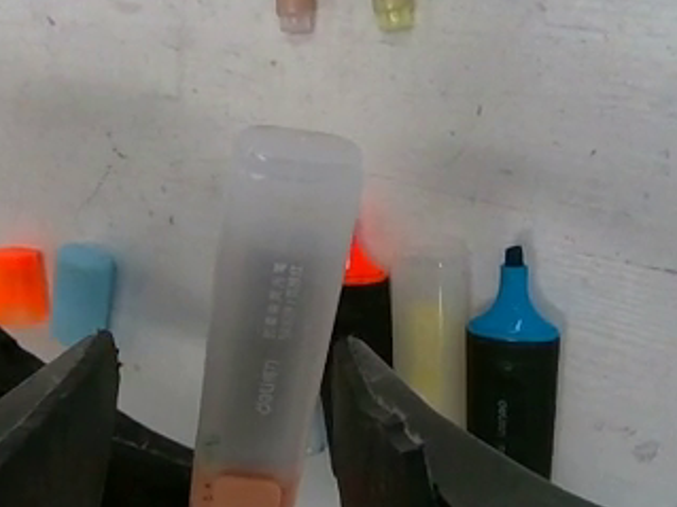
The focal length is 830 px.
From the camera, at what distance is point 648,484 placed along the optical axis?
0.852ft

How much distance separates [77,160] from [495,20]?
168 mm

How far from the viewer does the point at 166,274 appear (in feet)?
1.03

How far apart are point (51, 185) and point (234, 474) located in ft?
0.65

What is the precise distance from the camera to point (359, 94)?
269 millimetres

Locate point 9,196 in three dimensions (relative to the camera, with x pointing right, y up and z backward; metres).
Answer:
(-0.139, 0.024, -0.339)

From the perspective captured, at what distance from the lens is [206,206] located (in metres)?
0.30

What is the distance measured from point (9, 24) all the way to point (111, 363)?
23.1 cm

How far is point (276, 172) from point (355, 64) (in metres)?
0.13

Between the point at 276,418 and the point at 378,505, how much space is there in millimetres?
76

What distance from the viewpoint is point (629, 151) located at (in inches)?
9.49

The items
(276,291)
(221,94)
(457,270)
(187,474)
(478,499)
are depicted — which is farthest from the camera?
(221,94)

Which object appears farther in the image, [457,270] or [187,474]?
[457,270]

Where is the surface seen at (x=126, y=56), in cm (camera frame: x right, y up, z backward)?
(-7.8, 7.3, -30.1)

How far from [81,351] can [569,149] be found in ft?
0.54

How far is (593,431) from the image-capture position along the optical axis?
0.862 ft

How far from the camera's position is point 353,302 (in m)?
0.27

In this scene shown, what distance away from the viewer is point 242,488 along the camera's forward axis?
17.3cm

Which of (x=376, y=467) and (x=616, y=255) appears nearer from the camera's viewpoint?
(x=376, y=467)

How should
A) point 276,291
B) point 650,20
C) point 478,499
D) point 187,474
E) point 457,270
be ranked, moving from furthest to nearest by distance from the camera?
1. point 457,270
2. point 650,20
3. point 187,474
4. point 276,291
5. point 478,499

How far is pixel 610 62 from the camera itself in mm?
238

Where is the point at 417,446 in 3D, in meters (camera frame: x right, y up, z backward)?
(0.009, -0.022, -0.095)

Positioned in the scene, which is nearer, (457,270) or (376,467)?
(376,467)
